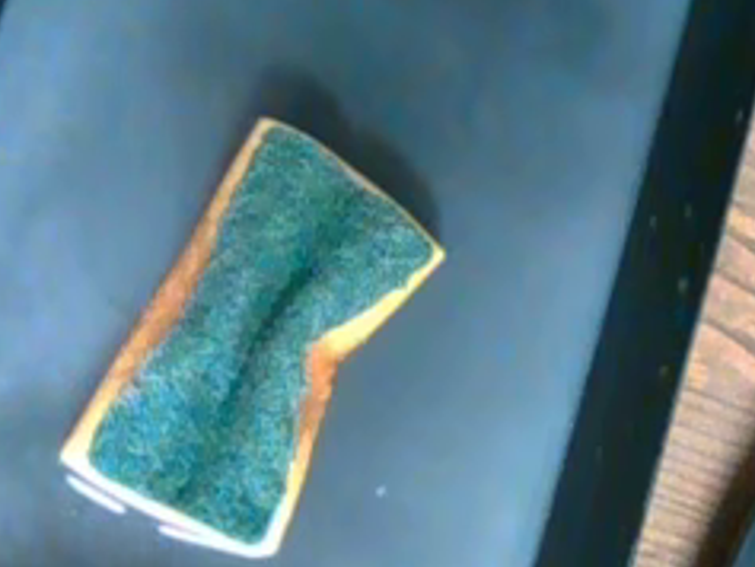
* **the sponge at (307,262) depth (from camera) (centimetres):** 23.8
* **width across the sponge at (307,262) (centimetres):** 4.5
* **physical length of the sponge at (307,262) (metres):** 0.091
